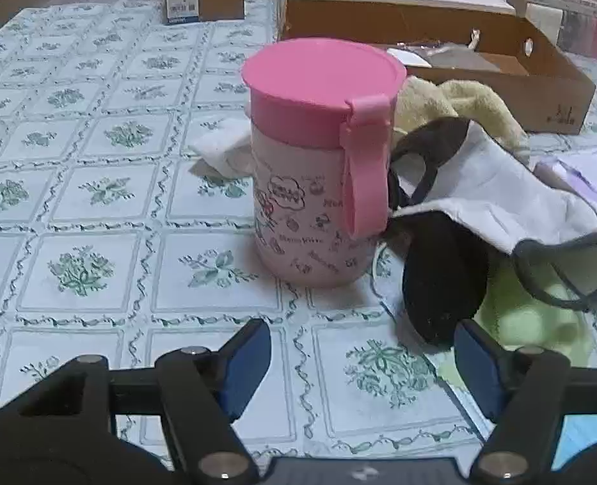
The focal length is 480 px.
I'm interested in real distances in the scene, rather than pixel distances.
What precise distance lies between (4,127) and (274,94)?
1.262ft

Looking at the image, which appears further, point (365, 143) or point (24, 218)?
point (24, 218)

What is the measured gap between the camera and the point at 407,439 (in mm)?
234

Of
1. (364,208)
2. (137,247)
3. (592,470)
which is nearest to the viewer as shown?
(592,470)

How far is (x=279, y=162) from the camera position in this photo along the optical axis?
257 millimetres

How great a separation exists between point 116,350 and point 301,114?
174 mm

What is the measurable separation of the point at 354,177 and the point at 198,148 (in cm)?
17.7

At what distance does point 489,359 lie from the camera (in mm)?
106

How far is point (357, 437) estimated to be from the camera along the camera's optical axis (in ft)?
0.774

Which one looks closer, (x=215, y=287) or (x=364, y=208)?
(x=364, y=208)

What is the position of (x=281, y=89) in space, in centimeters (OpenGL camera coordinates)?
(-1.0, 7.6, -23.1)

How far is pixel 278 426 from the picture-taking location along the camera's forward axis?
0.240 m

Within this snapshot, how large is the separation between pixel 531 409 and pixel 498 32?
638 mm

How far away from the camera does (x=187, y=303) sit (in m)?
0.296

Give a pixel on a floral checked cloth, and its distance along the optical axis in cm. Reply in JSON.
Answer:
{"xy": [56, 205], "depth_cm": 35.9}

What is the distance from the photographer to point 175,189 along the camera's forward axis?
1.233 feet

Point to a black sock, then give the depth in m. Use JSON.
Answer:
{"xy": [441, 293], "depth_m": 0.260}

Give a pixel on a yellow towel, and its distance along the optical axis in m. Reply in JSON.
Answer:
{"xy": [466, 104], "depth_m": 0.345}

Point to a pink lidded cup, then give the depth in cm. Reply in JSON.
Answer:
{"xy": [316, 160], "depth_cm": 24.5}

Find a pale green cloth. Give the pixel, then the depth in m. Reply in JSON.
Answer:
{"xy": [530, 319], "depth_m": 0.265}

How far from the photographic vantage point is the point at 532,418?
0.070m

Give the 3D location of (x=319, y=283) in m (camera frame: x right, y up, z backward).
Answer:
(0.013, -0.027, -0.308)
